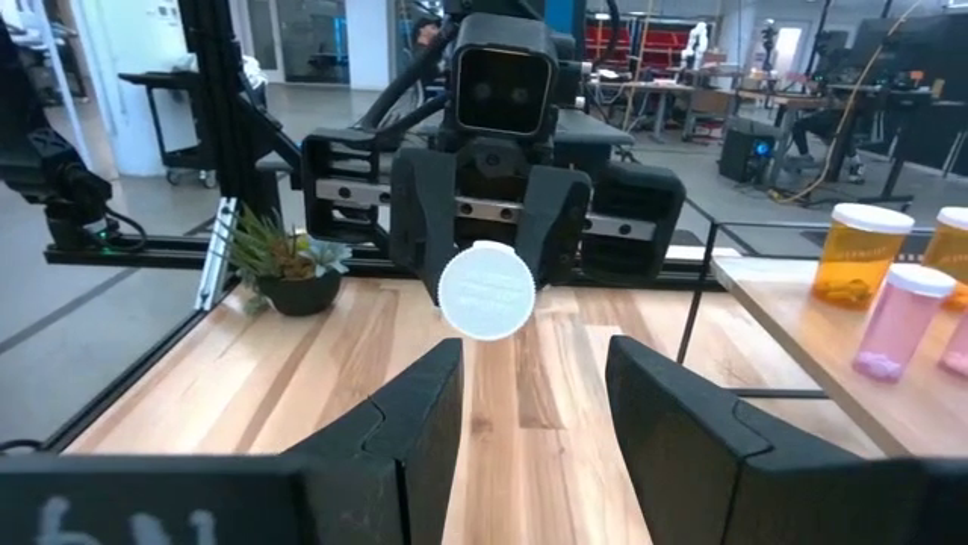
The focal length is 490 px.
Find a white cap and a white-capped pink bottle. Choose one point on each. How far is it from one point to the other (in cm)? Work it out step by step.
White cap: at (486, 286), depth: about 13.2 cm
White-capped pink bottle: at (918, 286), depth: about 24.5 cm
Gap in the image plane: about 21.7 cm
Depth gap = 24.5 - 13.2 = 11.3 cm
Straight-line distance = sqrt(gap in the image plane^2 + depth gap^2) = sqrt(21.7^2 + 11.3^2) = 24.5 cm
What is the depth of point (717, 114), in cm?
466.4
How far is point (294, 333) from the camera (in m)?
0.552
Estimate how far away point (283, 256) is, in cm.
54.0
